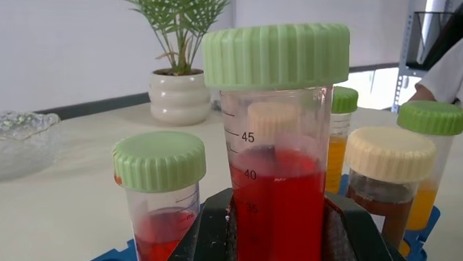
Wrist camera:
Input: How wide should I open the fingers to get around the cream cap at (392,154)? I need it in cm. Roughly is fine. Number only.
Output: 3
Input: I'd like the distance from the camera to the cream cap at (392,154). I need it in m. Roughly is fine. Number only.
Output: 0.12
